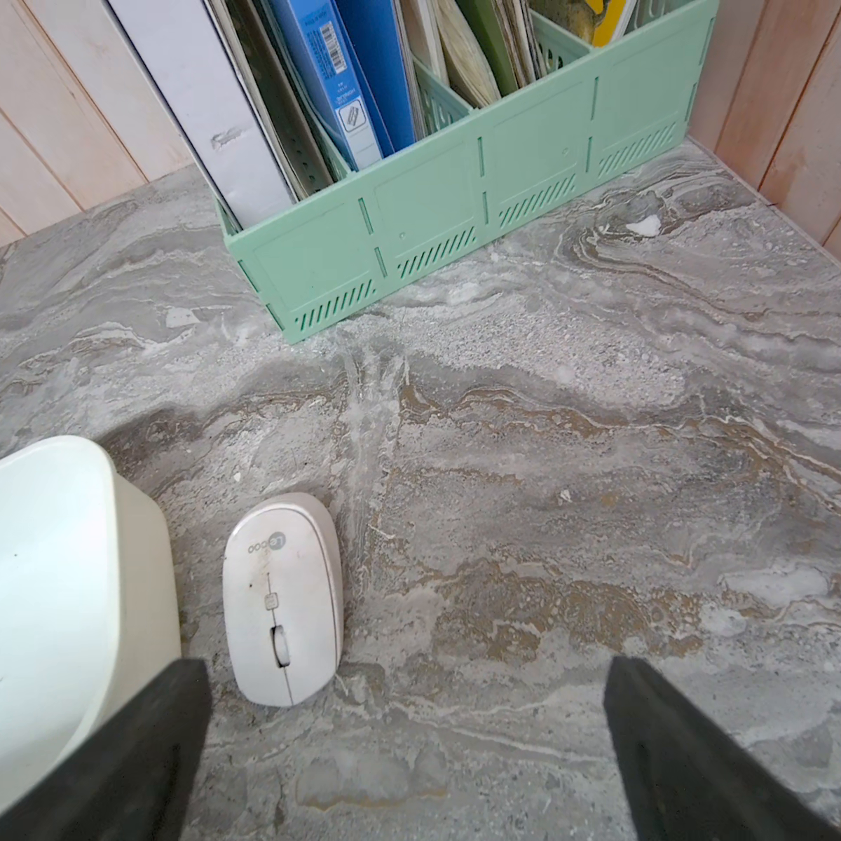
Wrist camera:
Operator: the white mouse @ (283, 598) broader than 5 cm
Write 1 for yes and 0 for no.
Robot: 1
Operator: Camera distance of the white mouse @ (283, 598)? Give it in centimetres.
Robot: About 23.1 cm
